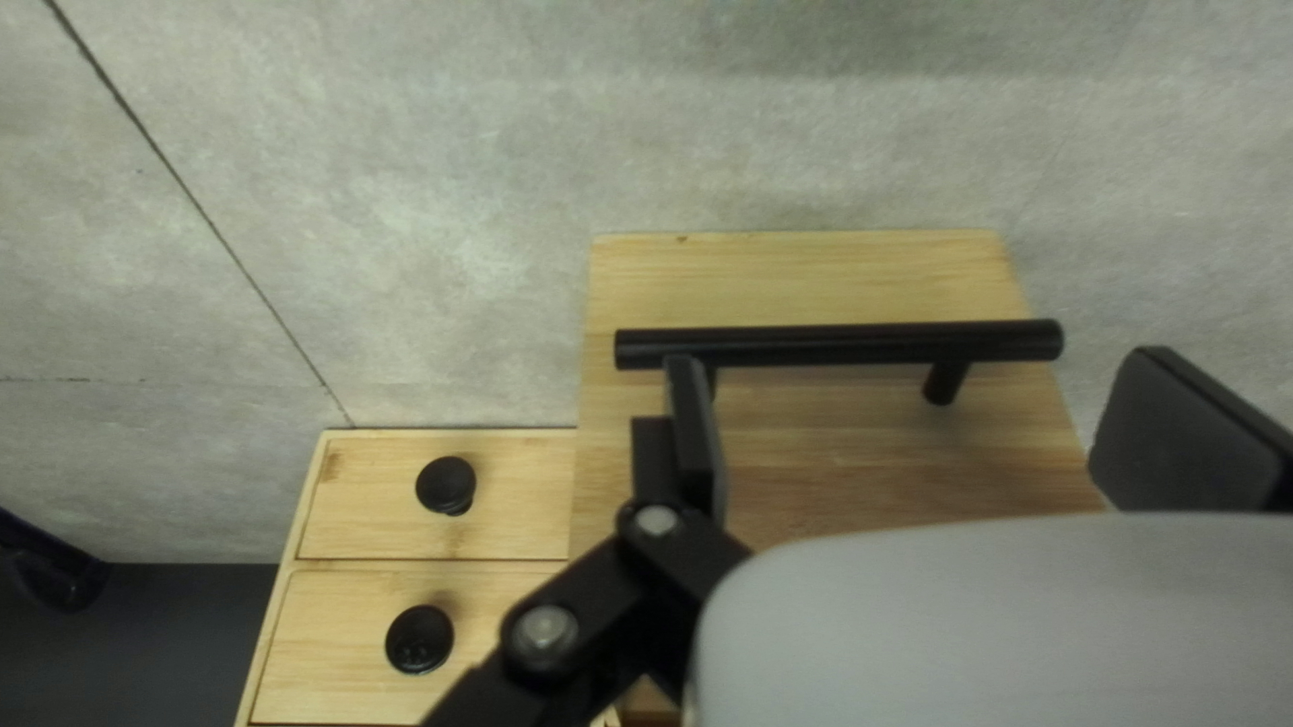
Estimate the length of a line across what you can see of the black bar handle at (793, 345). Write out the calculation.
Actual size ≈ 13.2 cm
Edges: (614, 350), (1062, 339)
Size in pixels = √((1062 - 614)² + (350 - 339)²) = 448 px
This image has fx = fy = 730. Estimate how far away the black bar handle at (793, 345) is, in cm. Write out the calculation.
Depth = focal length × actual size / size in pixels = 730 × 13.2 / 448 = 21.5 cm
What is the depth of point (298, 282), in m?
0.327
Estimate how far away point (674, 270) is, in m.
0.276
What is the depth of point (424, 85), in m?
0.240
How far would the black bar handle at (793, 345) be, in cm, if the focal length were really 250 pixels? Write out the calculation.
Depth = focal length × actual size / size in pixels = 250 × 13.2 / 448 = 7.4 cm
